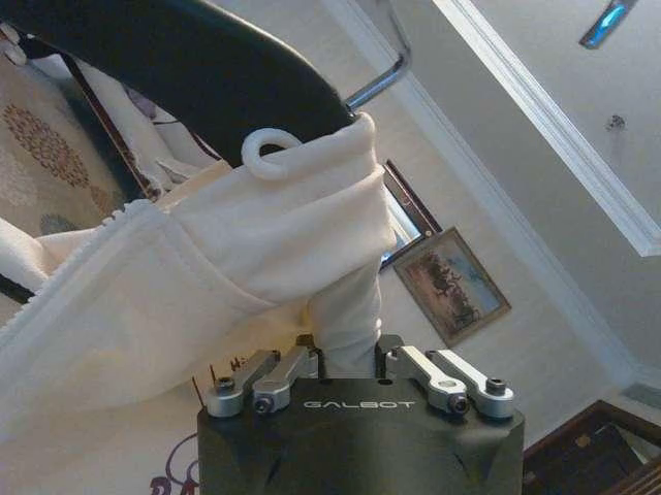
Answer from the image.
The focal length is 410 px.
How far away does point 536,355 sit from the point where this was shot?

325.3 cm.

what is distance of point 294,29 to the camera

368.2 cm.

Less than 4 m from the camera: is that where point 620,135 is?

Yes.

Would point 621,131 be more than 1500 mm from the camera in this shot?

Yes.

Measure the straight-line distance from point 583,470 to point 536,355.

83.9 cm.

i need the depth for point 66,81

345.3 cm.

